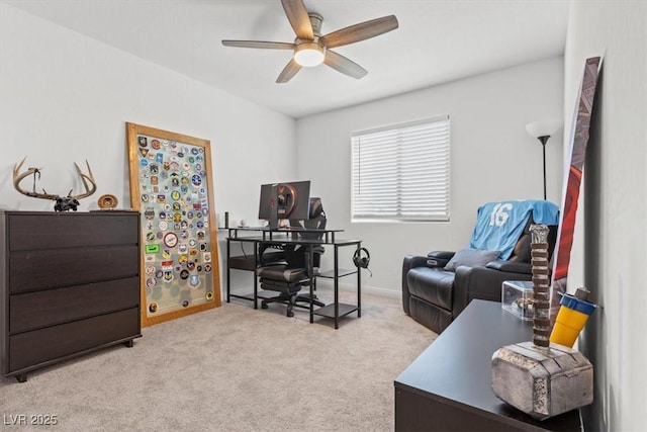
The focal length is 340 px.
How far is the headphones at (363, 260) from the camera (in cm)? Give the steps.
Edge pixels: (366, 248), (370, 276)
True size ≈ 27.1 cm
Apparent size = √((370 - 366)² + (276 - 248)²) = 28 px
Depth = focal length · true size / apparent size = 340 · 27.1 / 28 = 329.1 cm
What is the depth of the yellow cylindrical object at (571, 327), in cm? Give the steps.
Edge pixels: (575, 310), (562, 346)
True size ≈ 9.3 cm
Apparent size = √((575 - 562)² + (346 - 310)²) = 38 px
Depth = focal length · true size / apparent size = 340 · 9.3 / 38 = 83.2 cm
